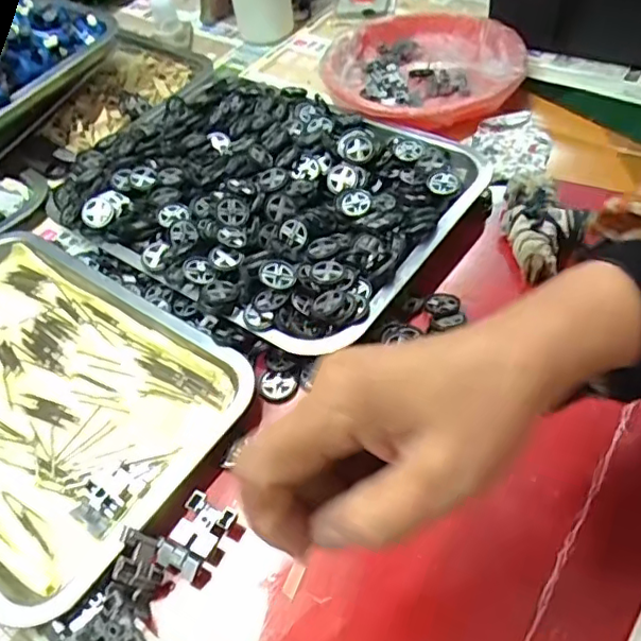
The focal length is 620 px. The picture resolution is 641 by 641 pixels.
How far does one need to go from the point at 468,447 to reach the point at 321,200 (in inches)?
13.87

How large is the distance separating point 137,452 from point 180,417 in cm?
3.7

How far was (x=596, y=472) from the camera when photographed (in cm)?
37.8

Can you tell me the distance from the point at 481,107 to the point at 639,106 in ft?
0.51

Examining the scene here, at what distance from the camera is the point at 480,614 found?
1.203ft

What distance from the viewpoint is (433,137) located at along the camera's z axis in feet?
1.82

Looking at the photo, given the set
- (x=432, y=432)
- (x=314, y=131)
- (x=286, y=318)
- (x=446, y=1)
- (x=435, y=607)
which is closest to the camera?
(x=432, y=432)

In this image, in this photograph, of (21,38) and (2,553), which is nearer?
(2,553)

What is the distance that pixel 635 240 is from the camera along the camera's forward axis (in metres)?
0.28

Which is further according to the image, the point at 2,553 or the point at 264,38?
the point at 264,38

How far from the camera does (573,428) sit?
1.226 ft

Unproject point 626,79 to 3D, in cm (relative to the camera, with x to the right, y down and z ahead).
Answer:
(29.6, -23.4, 59.7)

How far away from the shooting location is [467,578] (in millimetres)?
372

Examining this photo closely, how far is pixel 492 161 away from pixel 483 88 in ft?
0.36

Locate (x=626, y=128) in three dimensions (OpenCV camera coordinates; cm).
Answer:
(29.9, -18.7, 60.1)

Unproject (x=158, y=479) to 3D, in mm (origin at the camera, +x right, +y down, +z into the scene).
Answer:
(-106, 104, 405)

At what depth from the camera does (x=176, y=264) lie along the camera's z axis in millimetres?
487

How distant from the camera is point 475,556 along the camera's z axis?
373 millimetres

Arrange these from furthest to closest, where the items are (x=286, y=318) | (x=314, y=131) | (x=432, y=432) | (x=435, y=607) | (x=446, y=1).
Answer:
(x=446, y=1) > (x=314, y=131) > (x=286, y=318) > (x=435, y=607) > (x=432, y=432)

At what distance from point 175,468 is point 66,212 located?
27.4 cm

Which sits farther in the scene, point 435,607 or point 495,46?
point 495,46

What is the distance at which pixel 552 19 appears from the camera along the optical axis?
0.65m

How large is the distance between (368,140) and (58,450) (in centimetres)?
35.6
